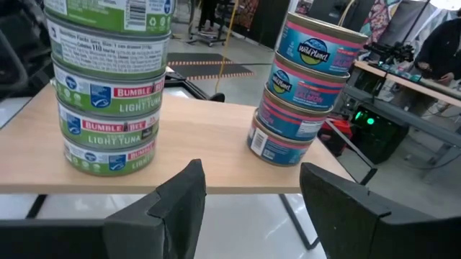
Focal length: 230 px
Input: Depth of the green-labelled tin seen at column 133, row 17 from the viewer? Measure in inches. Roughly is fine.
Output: Roughly 6 in from the viewpoint.
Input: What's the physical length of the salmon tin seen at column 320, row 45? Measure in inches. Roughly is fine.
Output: Around 3 in long.
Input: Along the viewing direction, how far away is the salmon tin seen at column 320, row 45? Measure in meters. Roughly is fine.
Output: Approximately 0.22 m.
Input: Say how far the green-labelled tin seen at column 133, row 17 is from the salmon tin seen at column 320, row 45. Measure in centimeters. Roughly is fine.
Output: I get 16 cm.
